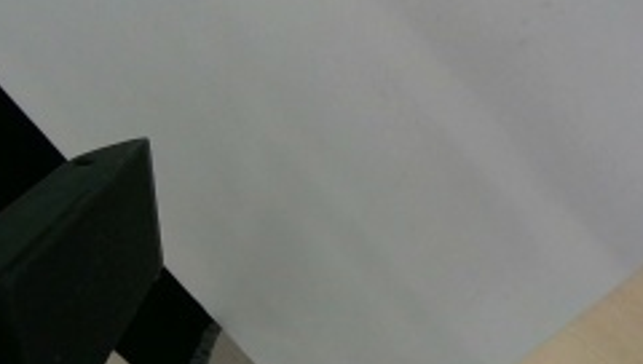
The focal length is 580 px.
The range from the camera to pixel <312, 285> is 32.6 cm.
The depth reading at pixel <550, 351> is 33.0 cm.
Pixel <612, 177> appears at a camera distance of 28.3 cm.
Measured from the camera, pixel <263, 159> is 31.7 cm away.
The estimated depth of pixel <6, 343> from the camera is 6.5 cm.
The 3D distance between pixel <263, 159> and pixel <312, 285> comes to 7.4 cm.
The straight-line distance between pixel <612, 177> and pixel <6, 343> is 28.3 cm.
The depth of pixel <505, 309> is 30.8 cm.
